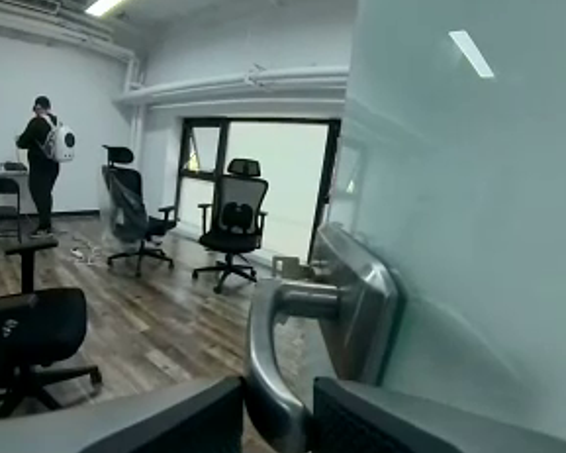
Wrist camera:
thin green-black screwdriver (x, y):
Not in the image.
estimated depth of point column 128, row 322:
1.75m.
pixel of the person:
column 44, row 159
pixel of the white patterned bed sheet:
Can't see any white patterned bed sheet.
